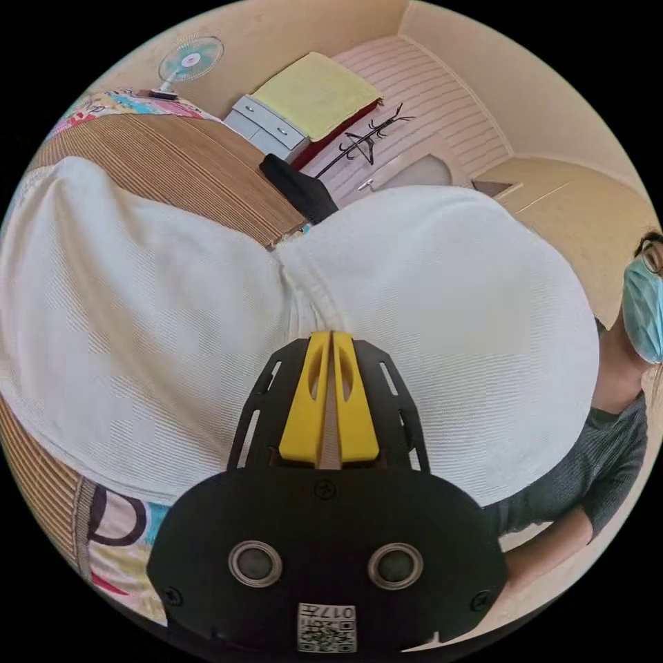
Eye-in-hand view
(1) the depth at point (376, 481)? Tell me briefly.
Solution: Point (376, 481) sits about 1.9 inches away.
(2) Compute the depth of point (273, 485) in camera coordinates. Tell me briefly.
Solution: Its depth is about 1.8 inches.
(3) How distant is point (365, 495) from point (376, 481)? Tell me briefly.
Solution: Roughly 0.2 inches in a straight line.
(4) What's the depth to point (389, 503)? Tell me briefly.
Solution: That's 1.7 inches.
